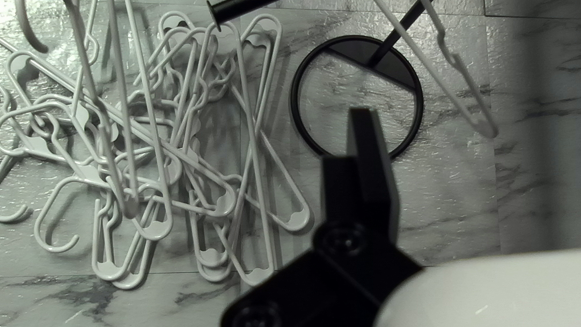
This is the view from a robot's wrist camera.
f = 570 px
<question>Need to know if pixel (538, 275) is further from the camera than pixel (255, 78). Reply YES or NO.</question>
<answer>NO</answer>
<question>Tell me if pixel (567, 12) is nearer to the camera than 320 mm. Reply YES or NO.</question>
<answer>NO</answer>
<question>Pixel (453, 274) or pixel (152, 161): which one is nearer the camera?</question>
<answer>Pixel (453, 274) is in front.</answer>
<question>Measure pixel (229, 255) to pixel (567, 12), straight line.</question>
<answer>Somewhere around 529 mm.</answer>
